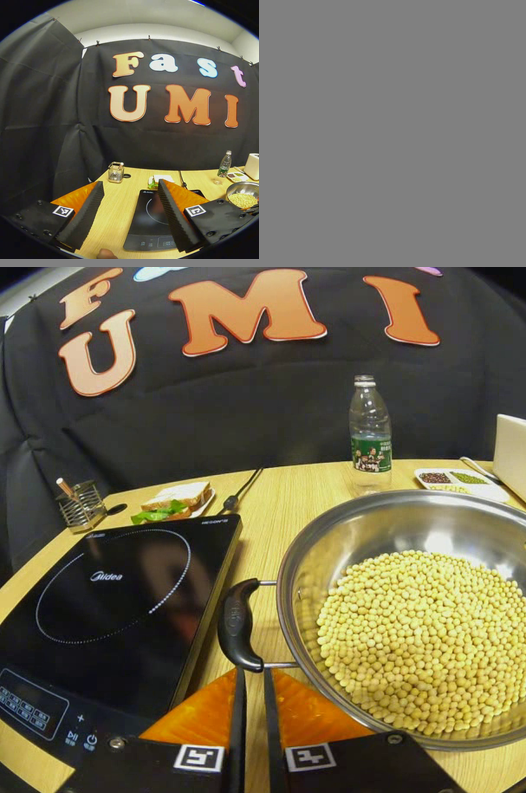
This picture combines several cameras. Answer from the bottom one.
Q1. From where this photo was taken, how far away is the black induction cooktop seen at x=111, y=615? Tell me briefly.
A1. The black induction cooktop seen at x=111, y=615 has a depth from the camera of 8.2in.

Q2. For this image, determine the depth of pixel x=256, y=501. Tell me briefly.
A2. Pixel x=256, y=501 is at a depth of 20.1in.

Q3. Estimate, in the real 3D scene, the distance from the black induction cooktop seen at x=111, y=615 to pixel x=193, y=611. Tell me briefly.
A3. Between the black induction cooktop seen at x=111, y=615 and pixel x=193, y=611, the distance is 3.2in.

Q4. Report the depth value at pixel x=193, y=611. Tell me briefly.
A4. From where the picture was taken, pixel x=193, y=611 is about 8.1in away.

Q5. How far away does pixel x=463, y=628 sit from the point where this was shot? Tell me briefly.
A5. The depth of pixel x=463, y=628 is 6.8in.

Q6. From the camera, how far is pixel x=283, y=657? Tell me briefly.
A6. Pixel x=283, y=657 is at a depth of 8.0in.

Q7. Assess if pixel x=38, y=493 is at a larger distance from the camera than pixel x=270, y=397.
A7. Yes.

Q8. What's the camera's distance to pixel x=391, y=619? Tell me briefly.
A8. Looking through the camera, pixel x=391, y=619 is about 7.9in away.

